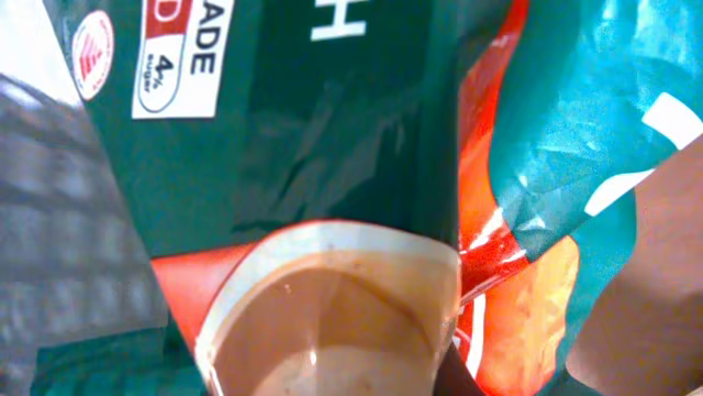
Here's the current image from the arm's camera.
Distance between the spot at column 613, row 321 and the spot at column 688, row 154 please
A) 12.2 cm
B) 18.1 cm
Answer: A) 12.2 cm
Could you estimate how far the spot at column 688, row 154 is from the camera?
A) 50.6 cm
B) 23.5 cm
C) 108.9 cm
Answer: B) 23.5 cm
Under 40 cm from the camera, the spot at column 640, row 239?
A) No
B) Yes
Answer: B) Yes
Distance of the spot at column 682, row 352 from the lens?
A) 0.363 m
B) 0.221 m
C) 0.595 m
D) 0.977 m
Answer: B) 0.221 m
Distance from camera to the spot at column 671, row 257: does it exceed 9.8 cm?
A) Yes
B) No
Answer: A) Yes
